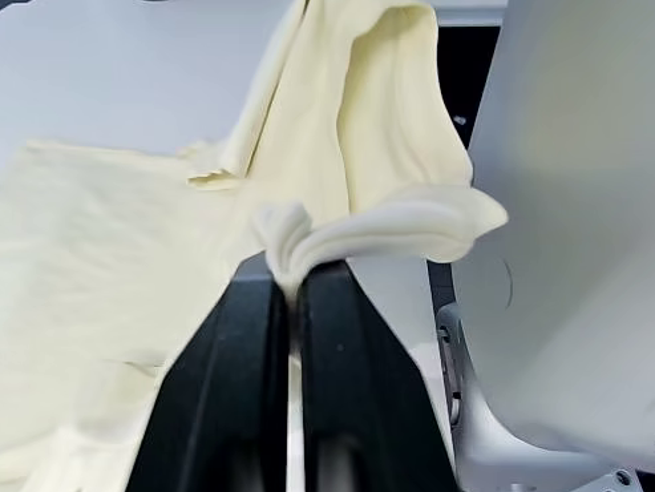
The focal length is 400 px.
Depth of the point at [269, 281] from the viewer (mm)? Roughly 75 mm.
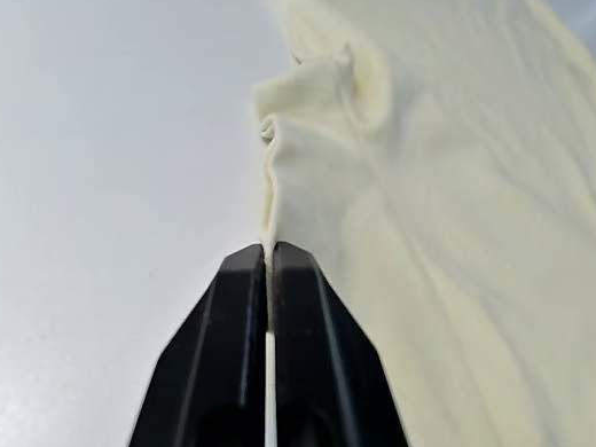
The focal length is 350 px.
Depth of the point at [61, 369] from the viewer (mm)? Roughly 99 mm.
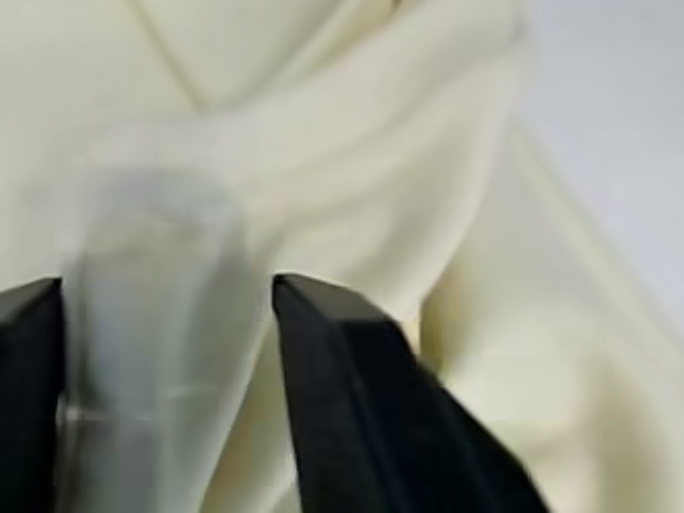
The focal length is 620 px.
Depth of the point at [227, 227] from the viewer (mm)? Roughly 112 mm.
